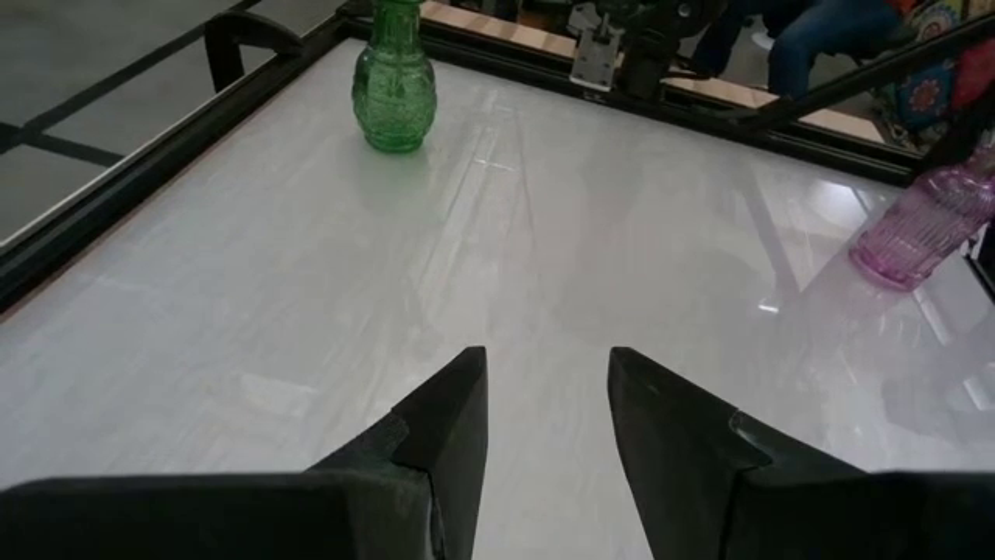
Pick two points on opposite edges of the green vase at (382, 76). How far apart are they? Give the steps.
True size ~ 6.5 cm
Opposite edges: (355, 76), (432, 76)
Apparent size = 432 - 355 = 77 px
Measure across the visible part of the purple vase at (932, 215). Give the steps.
True size ~ 6.1 cm
Opposite edges: (908, 189), (959, 245)
Apparent size = sqrt((959 - 908)**2 + (245 - 189)**2) = 76 px
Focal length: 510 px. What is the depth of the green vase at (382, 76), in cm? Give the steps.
Distance = focal length * true size / apparent size = 510 * 6.5 / 77 = 43.1 cm
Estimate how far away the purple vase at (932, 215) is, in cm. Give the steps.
Distance = focal length * true size / apparent size = 510 * 6.1 / 76 = 40.9 cm
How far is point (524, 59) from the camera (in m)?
0.64
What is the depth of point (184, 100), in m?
1.94
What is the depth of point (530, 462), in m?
0.29
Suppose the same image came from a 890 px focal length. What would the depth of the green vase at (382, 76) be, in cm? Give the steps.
Distance = focal length * true size / apparent size = 890 * 6.5 / 77 = 75.1 cm
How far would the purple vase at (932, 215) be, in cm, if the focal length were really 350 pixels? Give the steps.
Distance = focal length * true size / apparent size = 350 * 6.1 / 76 = 28.1 cm
